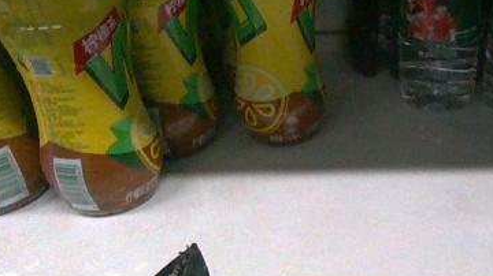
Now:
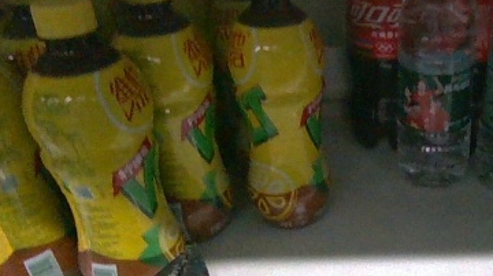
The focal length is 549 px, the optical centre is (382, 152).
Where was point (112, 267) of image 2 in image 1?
[76, 162]
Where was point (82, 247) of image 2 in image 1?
[43, 141]
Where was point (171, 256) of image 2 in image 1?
[147, 160]
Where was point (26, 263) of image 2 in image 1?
out of view
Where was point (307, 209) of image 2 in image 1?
[299, 122]
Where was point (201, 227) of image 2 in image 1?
[182, 139]
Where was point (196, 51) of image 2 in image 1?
out of view
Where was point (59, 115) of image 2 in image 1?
out of view
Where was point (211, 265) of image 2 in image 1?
[192, 178]
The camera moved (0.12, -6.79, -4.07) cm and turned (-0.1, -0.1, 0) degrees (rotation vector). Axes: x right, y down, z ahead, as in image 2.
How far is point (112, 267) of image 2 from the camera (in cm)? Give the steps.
In image 1: (76, 162)
Lens distortion: small
Corrected for the turn = (76, 162) rotated by (0.1, 0.1, 0) degrees = (77, 161)
Disparity in y = 161 - 267 = -106 px
Pixels from centre = 161 - 152 = 9 px
Depth = (focal length * move down - pixels from centre * move ahead) / disparity = (549 * (-6.79) - 9 * (-4.07)) / (-106) = (-3727.71 - (-36.63)) / (-106) = -3691.08 / (-106) = 34.8 cm
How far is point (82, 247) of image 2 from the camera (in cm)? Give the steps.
In image 1: (43, 141)
Lens distortion: too large to triangulate
Depth ≈ 34.7 cm
